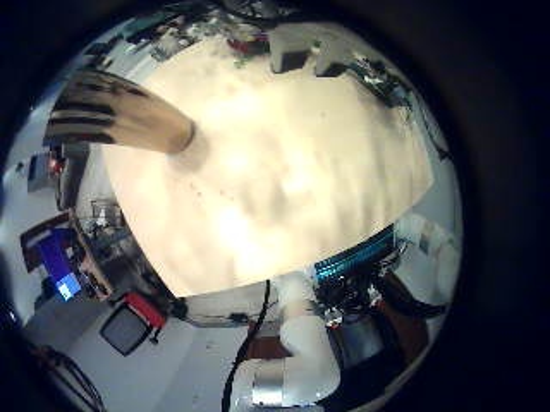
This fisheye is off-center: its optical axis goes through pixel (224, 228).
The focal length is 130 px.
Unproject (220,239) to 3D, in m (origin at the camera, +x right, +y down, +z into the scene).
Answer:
(-0.015, 0.027, 0.313)

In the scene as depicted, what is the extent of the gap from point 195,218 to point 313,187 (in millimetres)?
277

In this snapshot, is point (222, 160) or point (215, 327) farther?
point (215, 327)

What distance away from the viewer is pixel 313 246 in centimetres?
26.2

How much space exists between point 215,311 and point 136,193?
5.434 feet

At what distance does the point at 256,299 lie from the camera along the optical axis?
1.258 meters

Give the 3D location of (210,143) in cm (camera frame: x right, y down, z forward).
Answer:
(-3.6, -18.6, 24.6)

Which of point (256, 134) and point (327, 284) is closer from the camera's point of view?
point (256, 134)

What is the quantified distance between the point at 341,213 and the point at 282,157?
0.587 ft

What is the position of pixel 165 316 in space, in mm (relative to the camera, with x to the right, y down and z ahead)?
(-612, 886, 1048)

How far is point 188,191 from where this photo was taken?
11.57 inches

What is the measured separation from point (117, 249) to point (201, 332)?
5.492 ft

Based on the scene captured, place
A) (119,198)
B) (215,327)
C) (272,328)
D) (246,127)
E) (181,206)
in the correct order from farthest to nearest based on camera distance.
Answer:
1. (215,327)
2. (272,328)
3. (119,198)
4. (181,206)
5. (246,127)

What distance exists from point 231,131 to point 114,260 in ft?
7.112

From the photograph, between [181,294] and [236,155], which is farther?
[181,294]

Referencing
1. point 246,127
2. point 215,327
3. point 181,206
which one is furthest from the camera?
point 215,327

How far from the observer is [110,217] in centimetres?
132.4

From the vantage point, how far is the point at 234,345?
3.700 ft

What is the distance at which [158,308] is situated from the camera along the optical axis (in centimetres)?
107.0

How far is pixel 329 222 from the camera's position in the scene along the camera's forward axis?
237 millimetres

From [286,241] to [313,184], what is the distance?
13.7 cm

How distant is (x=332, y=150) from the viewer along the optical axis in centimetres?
18.8

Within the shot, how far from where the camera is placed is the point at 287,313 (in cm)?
22.2
